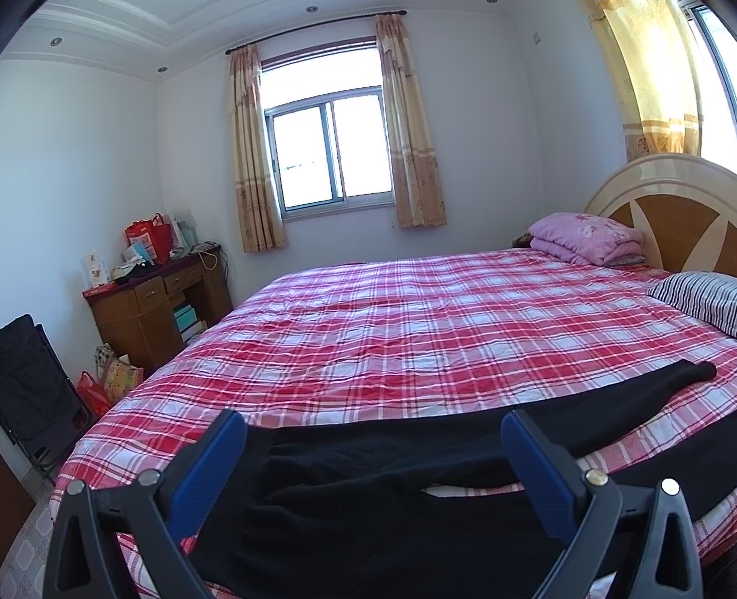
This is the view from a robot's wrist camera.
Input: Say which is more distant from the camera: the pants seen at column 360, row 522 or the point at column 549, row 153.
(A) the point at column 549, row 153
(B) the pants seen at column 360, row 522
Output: A
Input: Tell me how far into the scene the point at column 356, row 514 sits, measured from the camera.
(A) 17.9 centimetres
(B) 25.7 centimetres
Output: B
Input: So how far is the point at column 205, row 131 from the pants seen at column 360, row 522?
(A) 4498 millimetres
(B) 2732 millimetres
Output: B
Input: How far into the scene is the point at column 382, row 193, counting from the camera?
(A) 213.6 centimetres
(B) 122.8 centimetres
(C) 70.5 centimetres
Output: A
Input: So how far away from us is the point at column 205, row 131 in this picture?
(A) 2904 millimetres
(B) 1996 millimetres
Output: B
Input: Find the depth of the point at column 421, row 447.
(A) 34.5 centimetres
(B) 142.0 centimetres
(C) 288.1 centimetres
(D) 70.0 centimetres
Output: A
